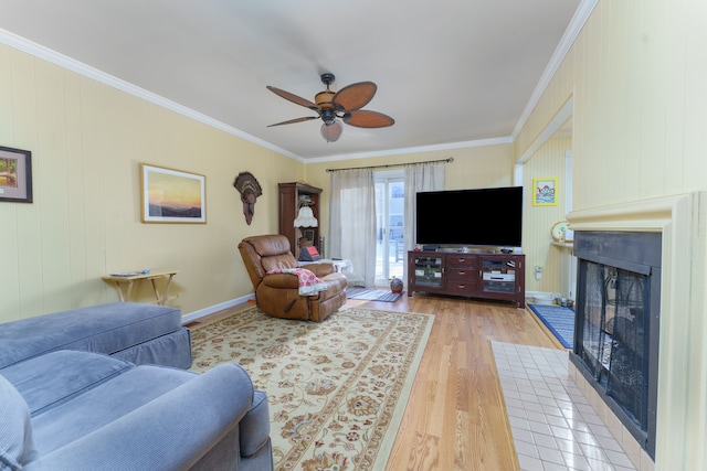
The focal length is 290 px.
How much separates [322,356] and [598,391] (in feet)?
5.82

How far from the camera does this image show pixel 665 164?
1.08 meters

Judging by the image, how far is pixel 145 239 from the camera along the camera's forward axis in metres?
2.90

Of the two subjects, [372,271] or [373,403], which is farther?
[372,271]

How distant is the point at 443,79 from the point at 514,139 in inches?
84.9

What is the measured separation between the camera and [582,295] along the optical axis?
6.23ft

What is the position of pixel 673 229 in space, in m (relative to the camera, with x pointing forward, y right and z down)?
(0.97, 1.08, -0.02)

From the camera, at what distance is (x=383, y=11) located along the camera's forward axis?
1814 mm

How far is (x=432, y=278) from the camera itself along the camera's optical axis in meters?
4.23

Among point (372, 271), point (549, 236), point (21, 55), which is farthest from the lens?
point (372, 271)

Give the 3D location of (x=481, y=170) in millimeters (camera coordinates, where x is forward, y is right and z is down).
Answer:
(4426, 1978, -1010)

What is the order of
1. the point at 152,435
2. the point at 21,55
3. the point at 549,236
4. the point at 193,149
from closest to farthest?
the point at 152,435, the point at 21,55, the point at 193,149, the point at 549,236

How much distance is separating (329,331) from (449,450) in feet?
5.53

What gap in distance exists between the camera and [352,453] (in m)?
1.34

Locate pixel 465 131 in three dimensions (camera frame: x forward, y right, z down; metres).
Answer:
(4.02, 1.58, -1.46)

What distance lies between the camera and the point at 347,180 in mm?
5168

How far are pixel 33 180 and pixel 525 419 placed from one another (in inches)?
146

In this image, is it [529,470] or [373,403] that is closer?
[529,470]

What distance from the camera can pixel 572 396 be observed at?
5.70 feet

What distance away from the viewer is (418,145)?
4.66 meters

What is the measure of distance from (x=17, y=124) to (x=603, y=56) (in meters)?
3.86

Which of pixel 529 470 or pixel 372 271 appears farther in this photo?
pixel 372 271

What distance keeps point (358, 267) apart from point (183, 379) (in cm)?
408
